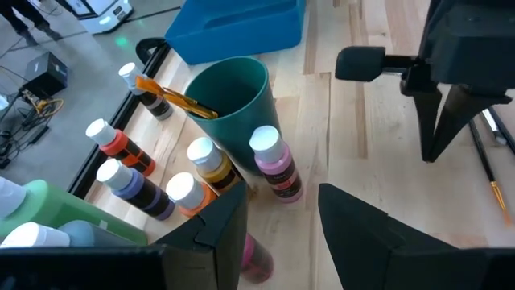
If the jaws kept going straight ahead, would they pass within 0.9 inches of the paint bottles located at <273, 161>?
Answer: no
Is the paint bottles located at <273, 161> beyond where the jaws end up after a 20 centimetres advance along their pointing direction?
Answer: no
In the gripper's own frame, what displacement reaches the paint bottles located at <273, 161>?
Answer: right 0.1 inches, down 1.4 inches, forward 4.5 inches
